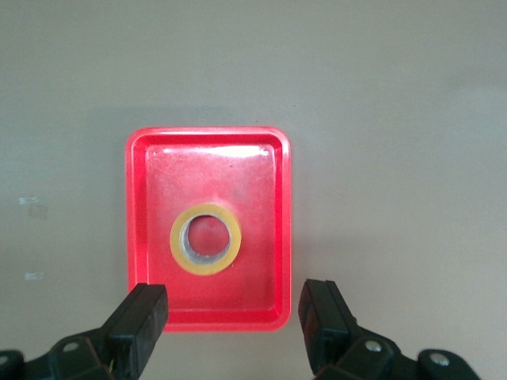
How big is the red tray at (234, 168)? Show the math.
Real size ≈ 33.3 cm
Opposite edges: (207, 127), (209, 330)
Size in the image = √((209 - 207)² + (330 - 127)²) = 203 px
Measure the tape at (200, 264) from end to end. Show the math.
Real size ≈ 11.3 cm
Opposite edges: (205, 203), (205, 275)
Size in the image = 275 - 203 = 72 px
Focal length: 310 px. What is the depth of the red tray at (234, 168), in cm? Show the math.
Depth = focal length × real size / size in the image = 310 × 33.3 / 203 = 50.9 cm
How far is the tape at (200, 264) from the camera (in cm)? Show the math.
Depth = focal length × real size / size in the image = 310 × 11.3 / 72 = 48.7 cm
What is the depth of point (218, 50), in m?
0.513
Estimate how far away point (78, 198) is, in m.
0.522
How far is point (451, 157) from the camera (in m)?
0.521
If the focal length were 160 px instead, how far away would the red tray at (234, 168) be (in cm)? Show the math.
Depth = focal length × real size / size in the image = 160 × 33.3 / 203 = 26.2 cm
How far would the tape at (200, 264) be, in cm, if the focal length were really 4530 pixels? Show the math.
Depth = focal length × real size / size in the image = 4530 × 11.3 / 72 = 711.0 cm
